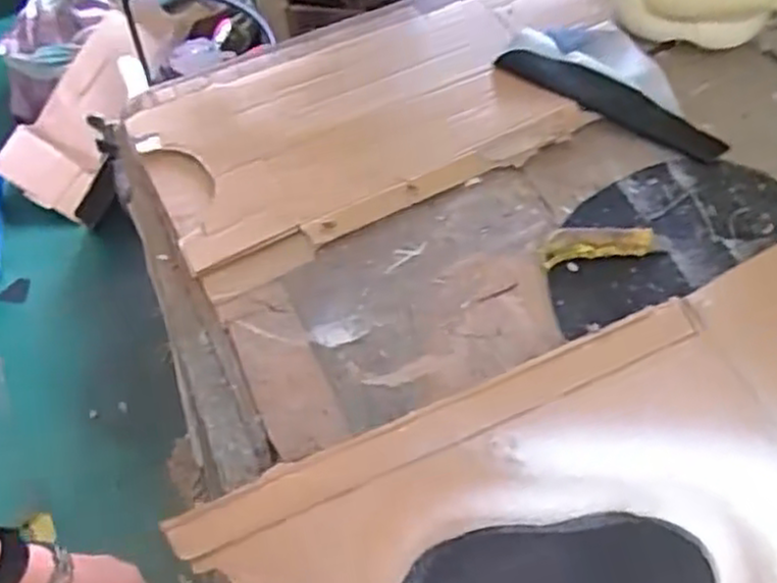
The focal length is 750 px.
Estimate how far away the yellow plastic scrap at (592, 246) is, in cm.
81.2
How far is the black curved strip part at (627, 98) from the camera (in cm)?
90.2
